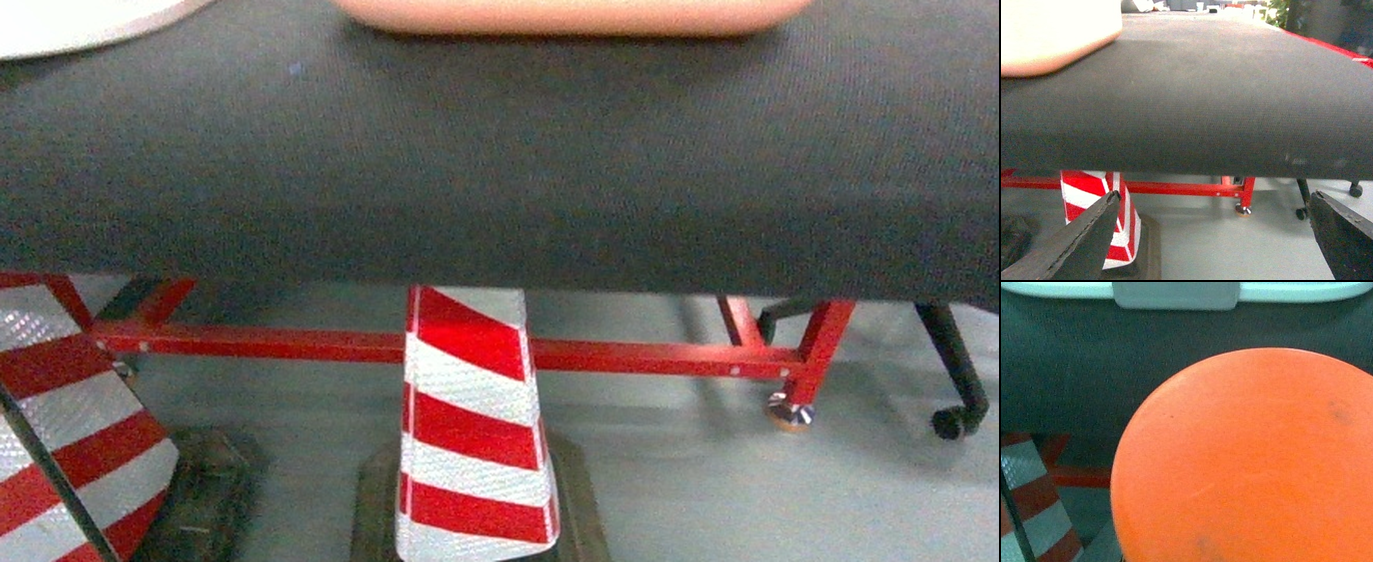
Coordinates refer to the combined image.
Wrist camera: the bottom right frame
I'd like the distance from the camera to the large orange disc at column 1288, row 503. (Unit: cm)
The camera is 5.8 cm from the large orange disc at column 1288, row 503.

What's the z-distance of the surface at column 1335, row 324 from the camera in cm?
The camera is 20.7 cm from the surface at column 1335, row 324.

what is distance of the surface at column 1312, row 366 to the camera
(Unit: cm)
I'd say 6.6 cm.

